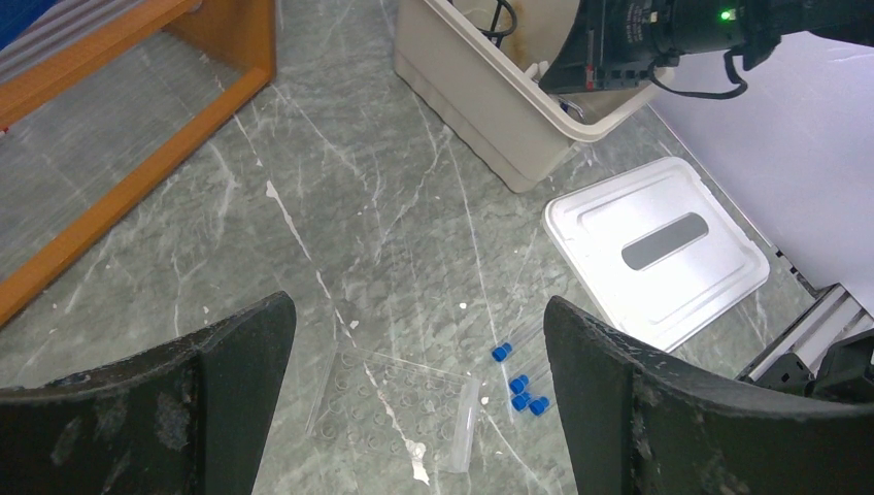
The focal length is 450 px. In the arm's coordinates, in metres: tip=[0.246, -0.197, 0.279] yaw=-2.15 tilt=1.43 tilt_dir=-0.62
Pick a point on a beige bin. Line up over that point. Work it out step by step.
Beige bin: pixel (514, 126)
Going straight down, the gripper lands at: (336, 427)
Offset right in the picture ≈ 0.139 m
Offset up in the picture ≈ 0.288 m
Picture right, in the arm's axes = (cos(yaw), sin(yaw)) = (cos(-2.15), sin(-2.15)) = (-0.547, -0.837)
Picture up, in the arm's axes = (-sin(yaw), cos(yaw)) = (0.837, -0.547)
Move = offset right × picture right + offset up × picture up = 0.139 × (-0.547, -0.837) + 0.288 × (0.837, -0.547) = (0.165, -0.274) m
Target = tip + move = (0.246, -0.197) + (0.165, -0.274) = (0.411, -0.471) m
Length of the move = √(0.165² + (-0.274)²) = 0.320 m
Lined up already (within 0.02 m)? 0.320 ≥ 0.02, so no
